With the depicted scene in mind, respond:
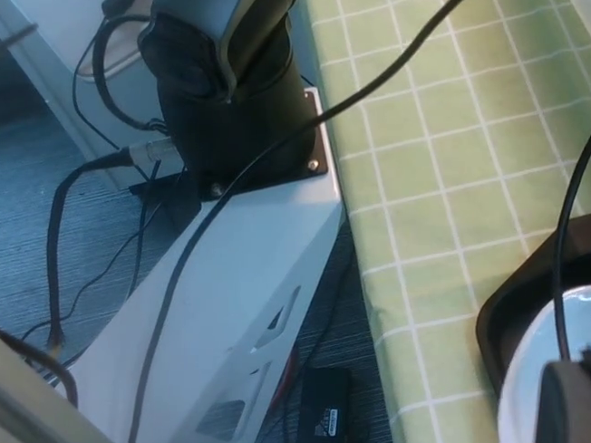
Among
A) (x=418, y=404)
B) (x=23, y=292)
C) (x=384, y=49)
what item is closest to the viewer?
(x=418, y=404)

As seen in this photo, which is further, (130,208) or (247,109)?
(130,208)

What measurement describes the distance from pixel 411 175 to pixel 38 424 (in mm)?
356

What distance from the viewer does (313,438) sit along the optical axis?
3.593ft

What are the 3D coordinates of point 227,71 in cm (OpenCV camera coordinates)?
(-3.9, -8.7, 47.6)

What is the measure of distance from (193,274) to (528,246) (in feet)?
0.741

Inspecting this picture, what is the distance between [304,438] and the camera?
1099 millimetres

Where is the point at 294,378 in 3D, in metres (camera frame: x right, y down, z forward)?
(-0.001, 0.224, 1.182)

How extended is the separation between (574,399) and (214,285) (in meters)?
0.481

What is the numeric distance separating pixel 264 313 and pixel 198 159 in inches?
4.47

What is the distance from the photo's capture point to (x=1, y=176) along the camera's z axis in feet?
5.770

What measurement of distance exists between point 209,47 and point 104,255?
113.9 centimetres

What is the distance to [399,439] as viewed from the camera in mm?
454

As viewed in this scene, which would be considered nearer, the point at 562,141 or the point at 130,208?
the point at 562,141

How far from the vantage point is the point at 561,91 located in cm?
55.8

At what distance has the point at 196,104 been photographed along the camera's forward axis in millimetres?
513

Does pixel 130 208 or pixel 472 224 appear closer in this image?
pixel 472 224

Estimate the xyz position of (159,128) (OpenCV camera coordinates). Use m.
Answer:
(-0.092, -0.063, 0.564)

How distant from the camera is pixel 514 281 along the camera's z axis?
468 mm

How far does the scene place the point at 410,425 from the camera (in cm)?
45.3

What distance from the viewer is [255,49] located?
0.484 m

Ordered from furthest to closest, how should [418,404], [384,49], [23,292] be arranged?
[23,292] > [384,49] > [418,404]

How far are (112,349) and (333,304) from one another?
685 mm
